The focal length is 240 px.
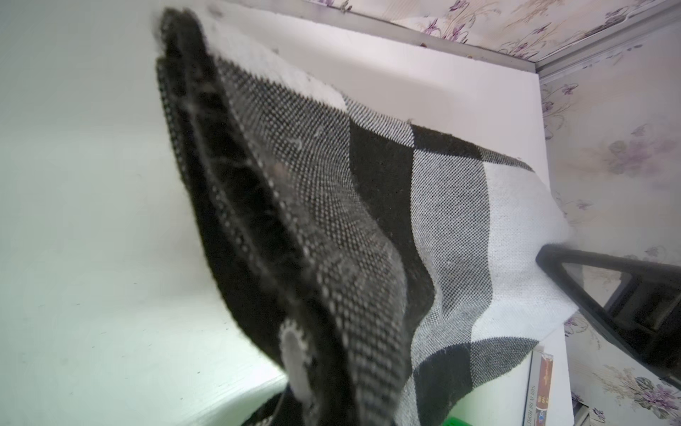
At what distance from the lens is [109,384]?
166mm

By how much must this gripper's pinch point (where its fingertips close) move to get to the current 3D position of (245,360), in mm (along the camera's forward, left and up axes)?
(113, 81, -73)

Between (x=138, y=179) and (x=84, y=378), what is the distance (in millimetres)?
132

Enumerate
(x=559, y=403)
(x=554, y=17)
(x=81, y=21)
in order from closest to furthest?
(x=81, y=21), (x=554, y=17), (x=559, y=403)

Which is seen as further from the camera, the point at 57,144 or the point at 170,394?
the point at 170,394

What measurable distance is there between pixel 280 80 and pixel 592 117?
0.690 metres

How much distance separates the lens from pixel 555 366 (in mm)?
483

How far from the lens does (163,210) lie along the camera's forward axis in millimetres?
186

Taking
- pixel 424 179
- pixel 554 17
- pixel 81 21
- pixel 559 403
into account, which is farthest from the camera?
pixel 559 403

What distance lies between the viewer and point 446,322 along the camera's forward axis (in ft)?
0.546

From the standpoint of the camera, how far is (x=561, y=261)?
0.207 m

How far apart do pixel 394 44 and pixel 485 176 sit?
0.740ft

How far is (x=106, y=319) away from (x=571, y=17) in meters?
0.700

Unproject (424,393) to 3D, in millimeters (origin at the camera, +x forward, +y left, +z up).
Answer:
(161, -59, -116)

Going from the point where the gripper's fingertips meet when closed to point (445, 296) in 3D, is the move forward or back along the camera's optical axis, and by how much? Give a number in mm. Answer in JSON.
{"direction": "forward", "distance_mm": 68}

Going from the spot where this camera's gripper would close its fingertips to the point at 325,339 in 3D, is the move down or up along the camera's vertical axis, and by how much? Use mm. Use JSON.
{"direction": "up", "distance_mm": 22}

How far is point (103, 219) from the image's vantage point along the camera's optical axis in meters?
0.169

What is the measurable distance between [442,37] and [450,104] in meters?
0.108

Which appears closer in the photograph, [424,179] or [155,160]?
[424,179]

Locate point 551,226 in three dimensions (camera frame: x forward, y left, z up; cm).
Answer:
(20.8, -18.7, -1.3)

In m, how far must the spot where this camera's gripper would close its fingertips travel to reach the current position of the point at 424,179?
0.103

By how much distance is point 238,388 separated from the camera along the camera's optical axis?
0.204 metres

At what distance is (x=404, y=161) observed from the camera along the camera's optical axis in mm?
141

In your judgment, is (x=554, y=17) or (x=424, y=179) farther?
(x=554, y=17)

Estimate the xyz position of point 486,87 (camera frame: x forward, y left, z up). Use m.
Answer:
(0.398, -0.248, 0.193)

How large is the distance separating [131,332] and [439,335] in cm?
22.2

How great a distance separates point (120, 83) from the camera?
179 mm
